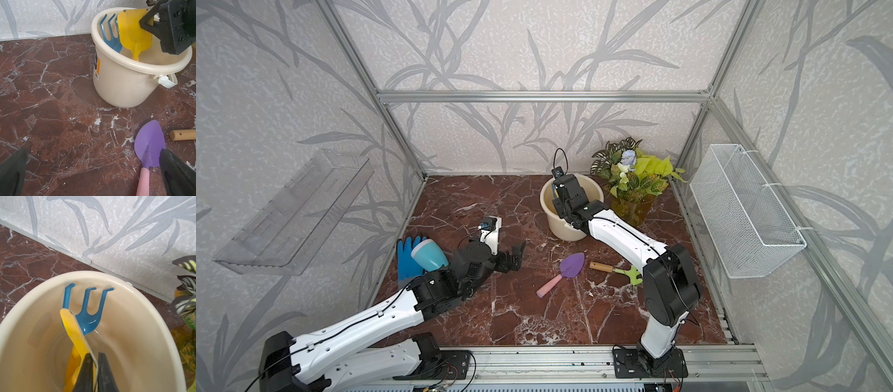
<question>how far is the hand from the shovel at (134,30) at the finger tips
[centimetres]</question>
<answer>About 24.4 centimeters</answer>
<question>How far off are the gripper fingertips from the trowel at (149,143), in centimetres?</question>
<answer>About 29.0 centimeters</answer>
